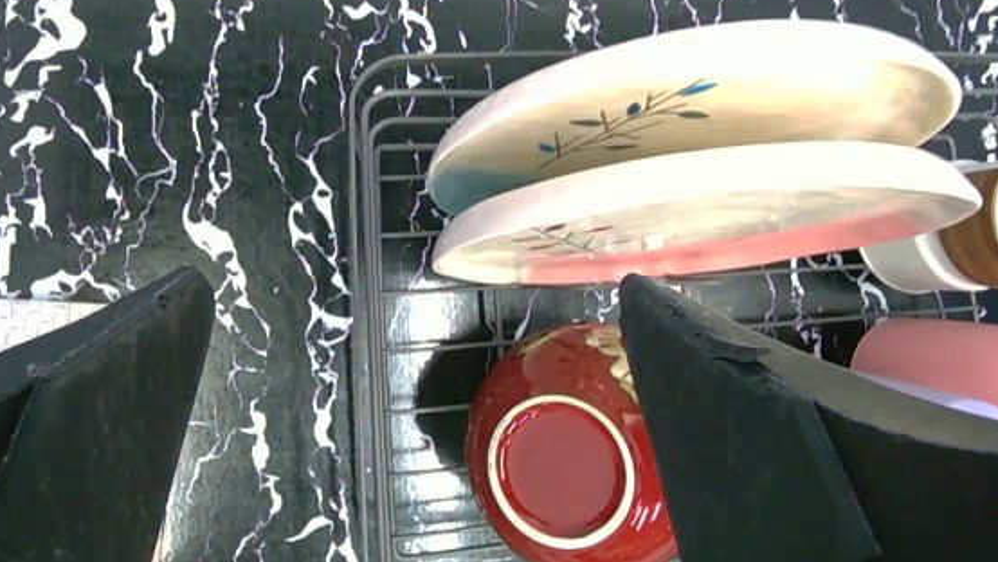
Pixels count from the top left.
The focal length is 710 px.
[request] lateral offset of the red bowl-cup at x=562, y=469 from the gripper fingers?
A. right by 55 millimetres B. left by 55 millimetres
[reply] A
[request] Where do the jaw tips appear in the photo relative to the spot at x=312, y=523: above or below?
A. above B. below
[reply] A
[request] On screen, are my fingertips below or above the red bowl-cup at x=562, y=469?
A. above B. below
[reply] A
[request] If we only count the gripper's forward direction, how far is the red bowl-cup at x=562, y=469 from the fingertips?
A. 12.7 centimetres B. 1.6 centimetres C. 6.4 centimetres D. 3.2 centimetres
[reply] B
